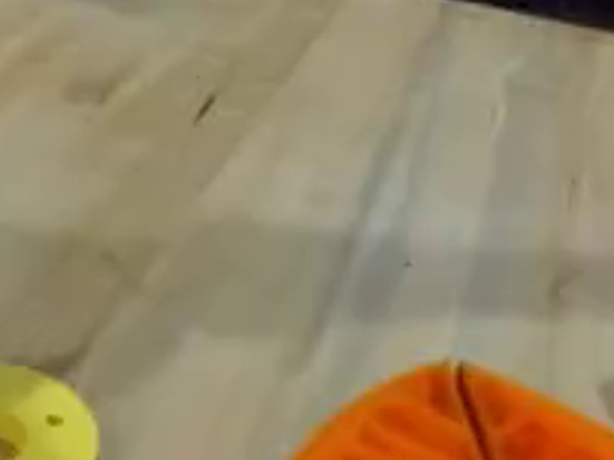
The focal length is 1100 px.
**Question:** Tell me which of the surface at x=400, y=122 and the surface at x=548, y=237 sits nearer to the lens.
**Answer:** surface at x=548, y=237

**Question:** Is the surface at x=488, y=252 more than 1000 mm from where the picture was taken?
**Answer:** no

**Question:** Determine whether the surface at x=55, y=367 is positioned farther from the camera than the surface at x=437, y=319.
**Answer:** no

**Question:** Distance of the surface at x=491, y=301 from the lens, in mm? Digits only.
**Answer:** 551

**Question:** How far from the camera would you say the surface at x=68, y=1 is, in mm? Digits only.
**Answer:** 827

